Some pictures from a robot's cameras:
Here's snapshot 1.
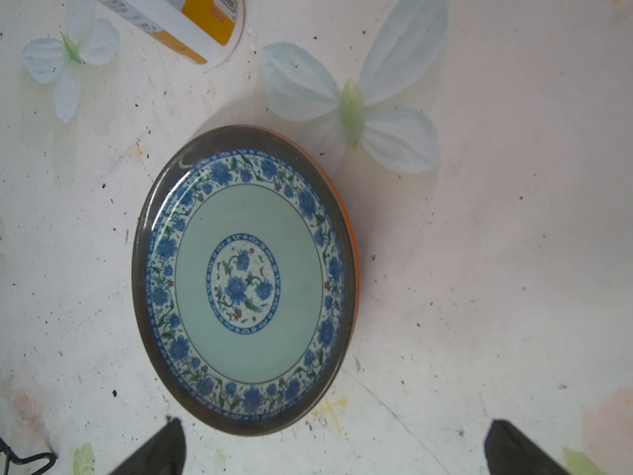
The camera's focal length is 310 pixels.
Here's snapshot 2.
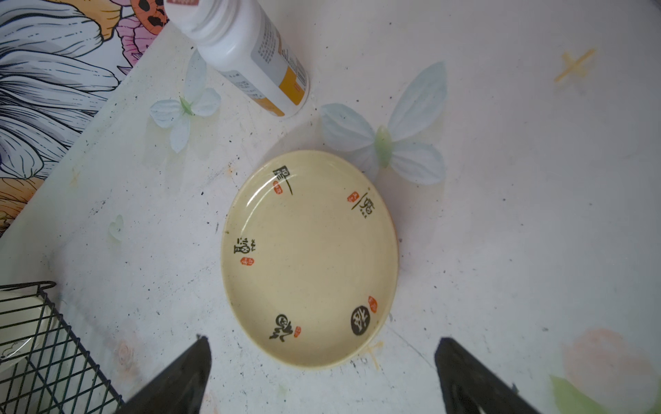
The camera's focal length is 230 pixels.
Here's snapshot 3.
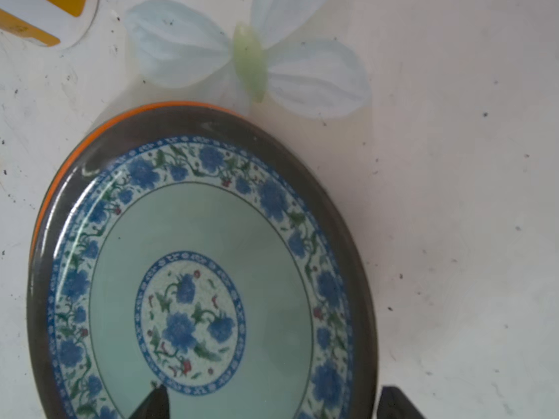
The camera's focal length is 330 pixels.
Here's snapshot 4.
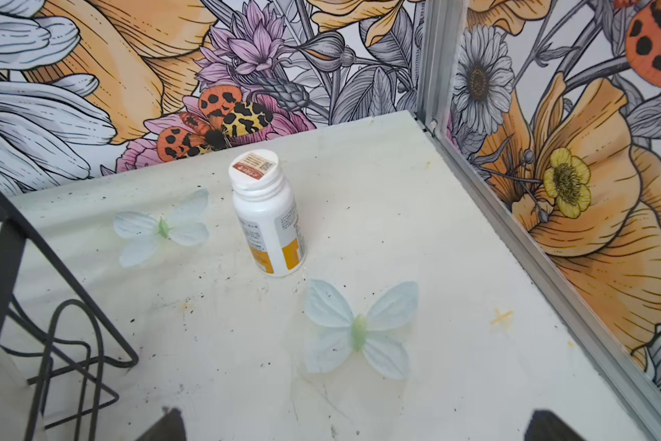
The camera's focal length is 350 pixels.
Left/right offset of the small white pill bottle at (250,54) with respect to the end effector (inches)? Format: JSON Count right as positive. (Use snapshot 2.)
{"right_in": -1.8}
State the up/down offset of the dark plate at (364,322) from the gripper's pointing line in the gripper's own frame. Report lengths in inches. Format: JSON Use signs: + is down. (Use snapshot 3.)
{"down_in": -0.3}
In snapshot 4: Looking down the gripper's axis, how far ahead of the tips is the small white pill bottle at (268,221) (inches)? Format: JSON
{"estimate_in": 7.5}
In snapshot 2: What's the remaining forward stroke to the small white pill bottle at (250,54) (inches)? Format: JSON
{"estimate_in": 4.7}
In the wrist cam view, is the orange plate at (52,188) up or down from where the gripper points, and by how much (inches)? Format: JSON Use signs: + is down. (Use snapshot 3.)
{"down_in": -1.2}
